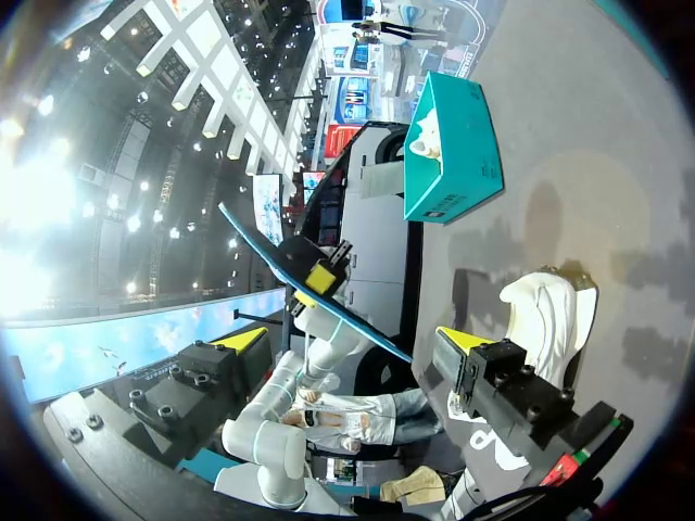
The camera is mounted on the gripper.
Compute the depth of the spot at pixel (323, 237) in camera coordinates.
(A) 2.88 m (B) 5.21 m
(A) 2.88 m
Is the spot at pixel (231, 305) or the spot at pixel (522, 129) the nearer one?
(A) the spot at pixel (231, 305) (B) the spot at pixel (522, 129)
(B) the spot at pixel (522, 129)
Find which of the spot at pixel (413, 291) and the spot at pixel (444, 306) lies farther from the camera.
(A) the spot at pixel (413, 291) (B) the spot at pixel (444, 306)
(A) the spot at pixel (413, 291)
Checking: how far is the spot at pixel (242, 321) from my camera right now?
(A) 9.06 m (B) 4.05 m (C) 6.05 m (D) 2.70 m
(C) 6.05 m
